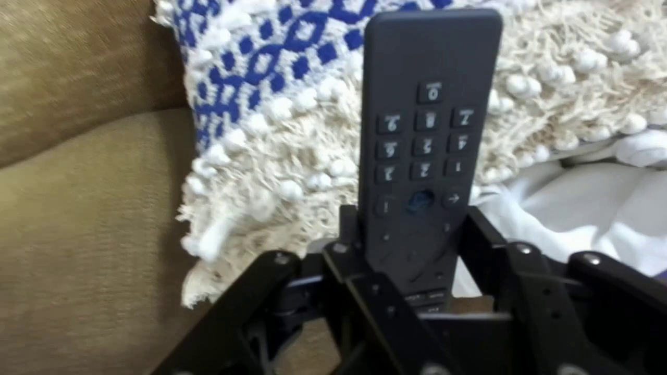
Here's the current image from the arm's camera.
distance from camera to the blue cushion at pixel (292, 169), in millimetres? Looks like 263 millimetres.
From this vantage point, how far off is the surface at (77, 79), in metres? Somewhere near 0.557 metres.
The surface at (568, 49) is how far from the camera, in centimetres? About 23.1 centimetres from the camera.
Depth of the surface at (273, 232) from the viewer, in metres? Roughly 0.276 metres from the viewpoint.
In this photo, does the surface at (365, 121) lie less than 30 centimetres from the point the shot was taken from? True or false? True.
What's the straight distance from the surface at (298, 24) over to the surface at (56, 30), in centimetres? My estimate is 41.6 centimetres.
